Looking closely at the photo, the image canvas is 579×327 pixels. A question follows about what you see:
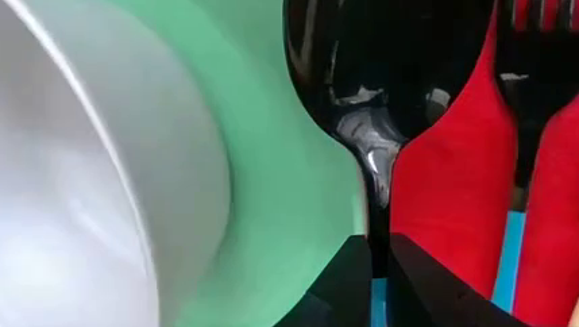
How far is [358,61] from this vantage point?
0.099 meters

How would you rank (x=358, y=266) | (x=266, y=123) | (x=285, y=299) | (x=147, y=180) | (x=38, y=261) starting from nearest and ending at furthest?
1. (x=358, y=266)
2. (x=147, y=180)
3. (x=266, y=123)
4. (x=285, y=299)
5. (x=38, y=261)

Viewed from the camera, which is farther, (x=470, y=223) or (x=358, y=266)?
(x=470, y=223)

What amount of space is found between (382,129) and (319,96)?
0.017m

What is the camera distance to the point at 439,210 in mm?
146

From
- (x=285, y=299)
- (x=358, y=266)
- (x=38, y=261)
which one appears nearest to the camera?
(x=358, y=266)

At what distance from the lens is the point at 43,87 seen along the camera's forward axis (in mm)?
208

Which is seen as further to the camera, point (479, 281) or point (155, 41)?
point (155, 41)

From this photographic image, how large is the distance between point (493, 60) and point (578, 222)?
5.4 centimetres

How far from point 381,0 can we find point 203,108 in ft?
0.331

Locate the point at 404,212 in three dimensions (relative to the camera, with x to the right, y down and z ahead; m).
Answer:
(0.041, 0.018, 0.153)

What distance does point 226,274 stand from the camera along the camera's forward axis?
0.722 feet

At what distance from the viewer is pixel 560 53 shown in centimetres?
11.0

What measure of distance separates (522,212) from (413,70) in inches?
2.61

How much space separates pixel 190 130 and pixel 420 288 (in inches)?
4.52

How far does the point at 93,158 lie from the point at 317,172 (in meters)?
0.124

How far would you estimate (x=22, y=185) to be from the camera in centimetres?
23.2

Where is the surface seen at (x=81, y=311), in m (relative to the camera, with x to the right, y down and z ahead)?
(-0.097, 0.070, 0.213)

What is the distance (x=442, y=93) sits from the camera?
0.323ft

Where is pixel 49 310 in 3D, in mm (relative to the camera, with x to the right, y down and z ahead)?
(-113, 70, 216)

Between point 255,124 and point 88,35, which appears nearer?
point 88,35

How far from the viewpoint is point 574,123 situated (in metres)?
0.114

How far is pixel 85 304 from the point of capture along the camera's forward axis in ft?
0.709
